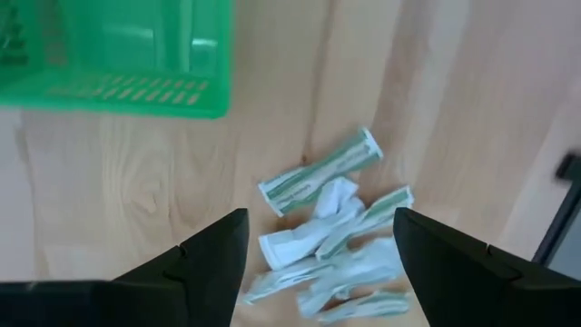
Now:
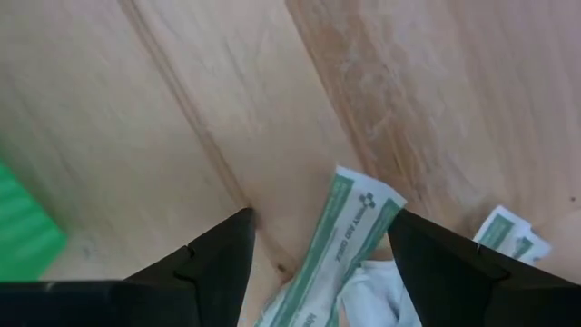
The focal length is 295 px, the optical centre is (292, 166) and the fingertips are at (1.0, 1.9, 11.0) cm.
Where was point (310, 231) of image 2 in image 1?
[329, 149]
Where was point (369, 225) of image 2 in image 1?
[358, 159]
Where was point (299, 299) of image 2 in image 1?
[305, 176]
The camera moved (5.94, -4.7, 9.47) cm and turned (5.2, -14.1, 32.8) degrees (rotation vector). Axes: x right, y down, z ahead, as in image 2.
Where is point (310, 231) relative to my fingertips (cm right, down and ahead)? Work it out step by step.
In image 1: (329, 149)
Lens distortion: small
With the camera's turn undone = (329, 149) rotated by (-5.2, 14.1, -32.8) degrees = (394, 135)
Disparity in y = 135 - 231 = -96 px
Pixels from centre = 135 - 166 = -31 px
Depth = (focal length * move down - pixels from centre * move ahead) / disparity = (295 * (-4.7) - (-31) * 9.47) / (-96) = (-1386.5 - (-293.57)) / (-96) = -1092.93 / (-96) = 11.4 cm
Right of the camera = (x - centre x) * depth / focal length = (310 - 292) * 11.4 / 295 = 0.7 cm
Down from the camera = (y - centre y) * depth / focal length = (231 - 166) * 11.4 / 295 = 2.5 cm
From the fingertips = (right, down, depth) - fingertips = (0.7, 2.5, 11.4) - (1.0, 1.9, 11.0) = (-0.3, 0.6, 0.4) cm
Between the fingers? yes
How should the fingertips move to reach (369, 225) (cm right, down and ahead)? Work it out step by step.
In image 1: (358, 159)
Lens distortion: small
With the camera's turn undone = (358, 159) rotated by (-5.2, 14.1, -32.8) degrees = (427, 126)
Disparity in y = 126 - 225 = -99 px
Pixels from centre = 126 - 166 = -40 px
Depth = (focal length * move down - pixels from centre * move ahead) / disparity = (295 * (-4.7) - (-40) * 9.47) / (-99) = (-1386.5 - (-378.8)) / (-99) = -1007.7 / (-99) = 10.2 cm
Right of the camera = (x - centre x) * depth / focal length = (369 - 292) * 10.2 / 295 = 2.7 cm
Down from the camera = (y - centre y) * depth / focal length = (225 - 166) * 10.2 / 295 = 2.0 cm
From the fingertips = (right, down, depth) - fingertips = (2.7, 2.0, 10.2) - (1.0, 1.9, 11.0) = (1.7, 0.1, -0.8) cm
Between the fingers? yes
